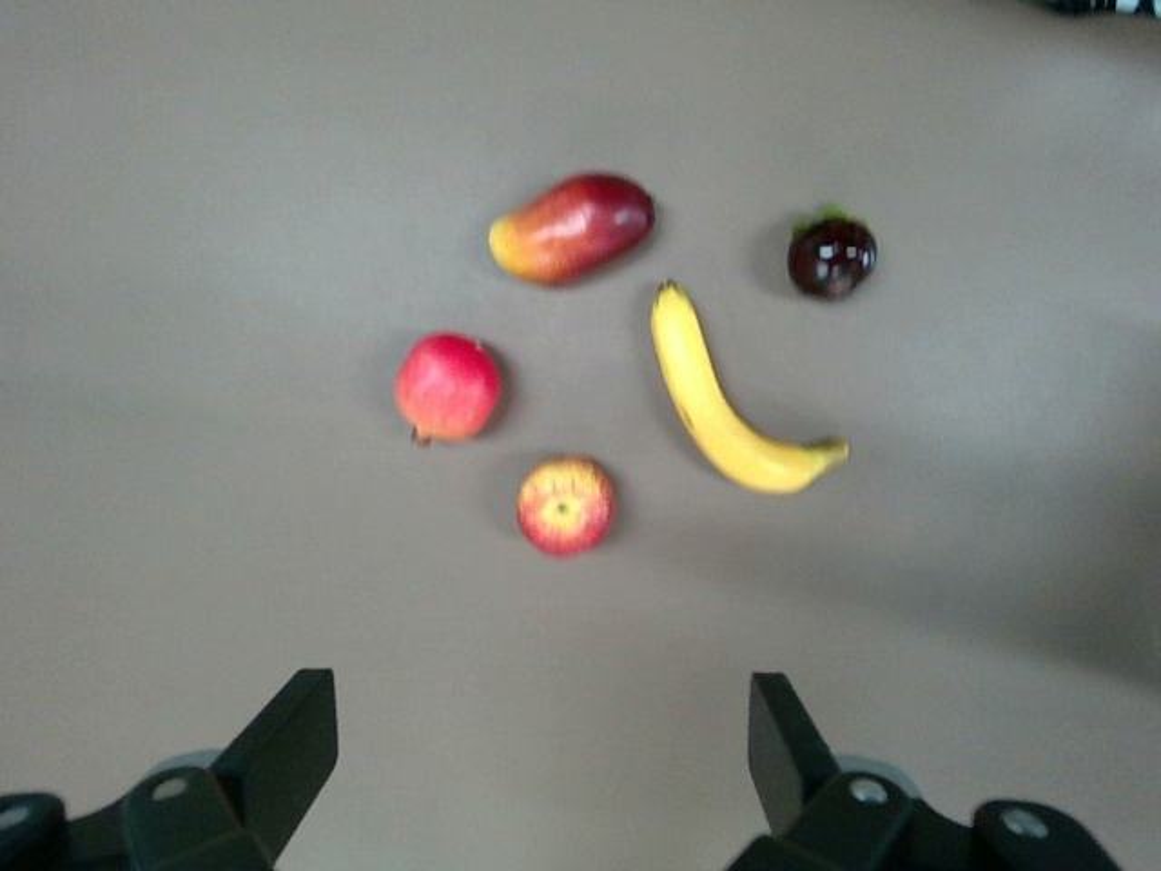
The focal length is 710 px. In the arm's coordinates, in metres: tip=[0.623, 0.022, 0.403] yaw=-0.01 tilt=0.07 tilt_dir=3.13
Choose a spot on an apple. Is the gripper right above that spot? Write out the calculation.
Apple: pixel (566, 499)
Spot straight below the gripper: (605, 484)
Offset right in the image ≈ -0.027 m
Offset up in the image ≈ -0.008 m
Image right, in the arm's axes = (cos(yaw), sin(yaw)) = (cos(-0.01), sin(-0.01)) = (1.000, -0.010)
Image up, in the arm's axes = (-sin(yaw), cos(yaw)) = (0.010, 1.000)
Move = offset right * image right + offset up * image up = -0.027 * (1.000, -0.010) + (-0.008) * (0.010, 1.000) = (-0.027, -0.008) m
Goal = tip + move = (0.623, 0.022) + (-0.027, -0.008) = (0.596, 0.014) m
Length of the move = sqrt((-0.027)^2 + (-0.008)^2) = 0.028 m
Lined up (within 0.02 m)? 0.028 >= 0.02, so no
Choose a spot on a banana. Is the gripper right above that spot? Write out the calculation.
Banana: pixel (755, 461)
Spot straight below the gripper: (605, 484)
Offset right in the image ≈ 0.112 m
Offset up in the image ≈ 0.014 m
Image right, in the arm's axes = (cos(yaw), sin(yaw)) = (cos(-0.01), sin(-0.01)) = (1.000, -0.010)
Image up, in the arm's axes = (-sin(yaw), cos(yaw)) = (0.010, 1.000)
Move = offset right * image right + offset up * image up = 0.112 * (1.000, -0.010) + 0.014 * (0.010, 1.000) = (0.112, 0.013) m
Goal = tip + move = (0.623, 0.022) + (0.112, 0.013) = (0.735, 0.035) m
Length of the move = sqrt(0.112^2 + 0.013^2) = 0.113 m
Lined up (within 0.02 m)? 0.113 >= 0.02, so no
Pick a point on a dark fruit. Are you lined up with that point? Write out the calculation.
Dark fruit: pixel (831, 254)
Spot straight below the gripper: (605, 484)
Offset right in the image ≈ 0.160 m
Offset up in the image ≈ 0.161 m
Image right, in the arm's axes = (cos(yaw), sin(yaw)) = (cos(-0.01), sin(-0.01)) = (1.000, -0.010)
Image up, in the arm's axes = (-sin(yaw), cos(yaw)) = (0.010, 1.000)
Move = offset right * image right + offset up * image up = 0.160 * (1.000, -0.010) + 0.161 * (0.010, 1.000) = (0.162, 0.159) m
Goal = tip + move = (0.623, 0.022) + (0.162, 0.159) = (0.785, 0.181) m
Length of the move = sqrt(0.162^2 + 0.159^2) = 0.227 m
Lined up (within 0.02 m)? 0.227 >= 0.02, so no
